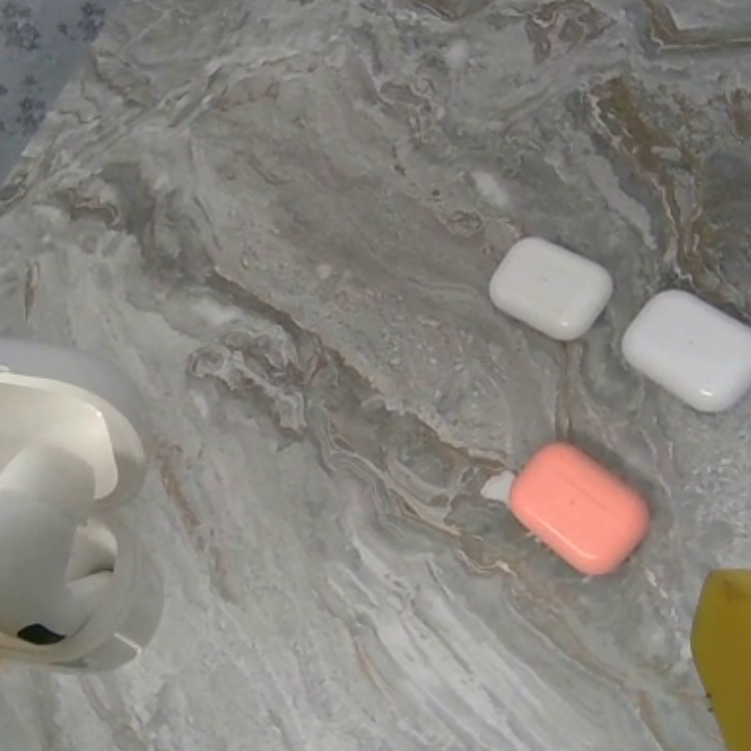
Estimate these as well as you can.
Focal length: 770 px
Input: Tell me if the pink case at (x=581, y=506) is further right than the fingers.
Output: yep
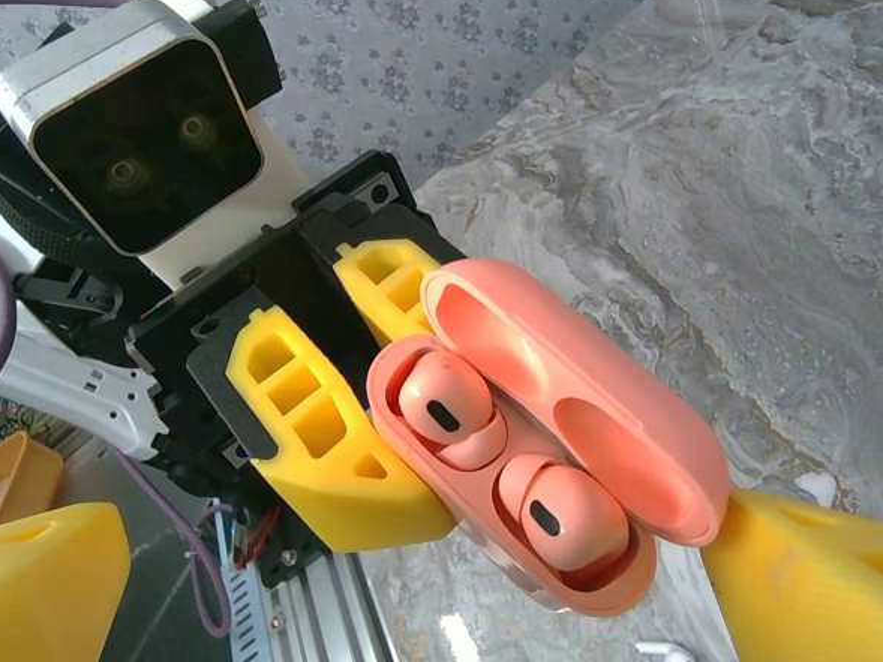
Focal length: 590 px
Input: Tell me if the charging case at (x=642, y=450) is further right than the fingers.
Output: yep
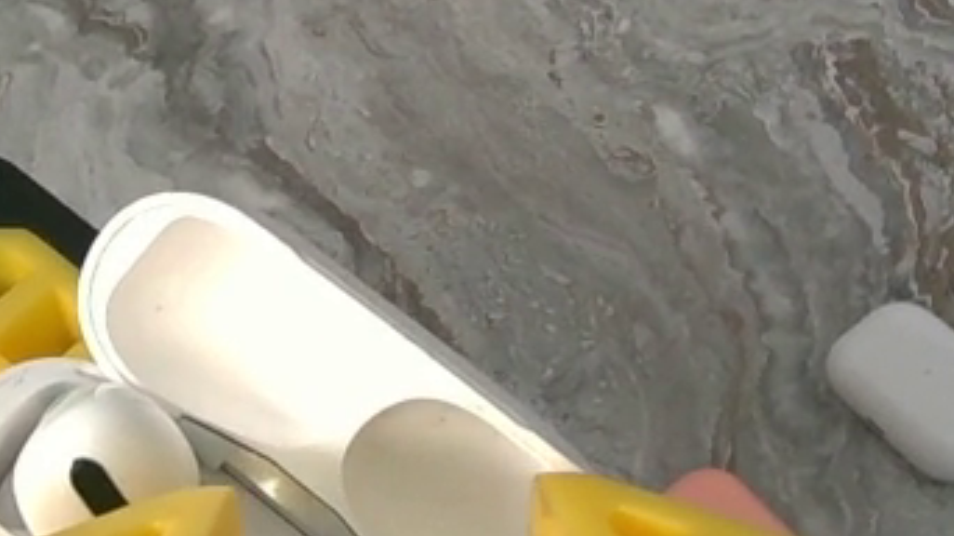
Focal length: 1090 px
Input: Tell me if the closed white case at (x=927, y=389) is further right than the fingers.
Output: yep
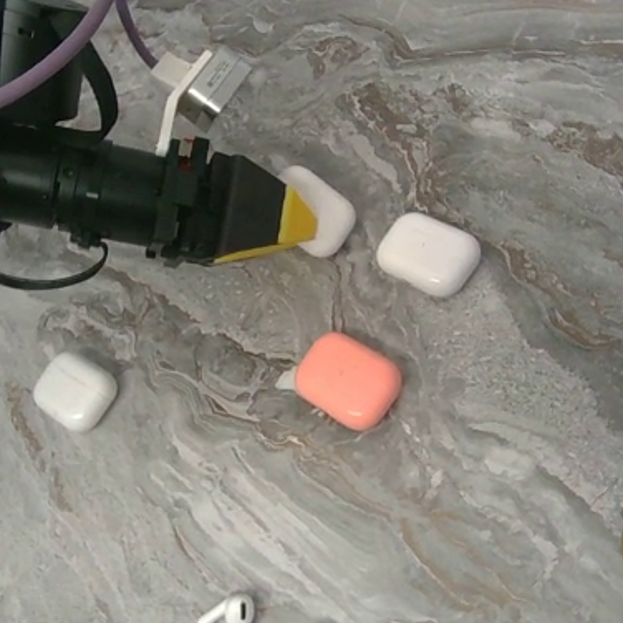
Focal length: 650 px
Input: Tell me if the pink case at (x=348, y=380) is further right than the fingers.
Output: yep
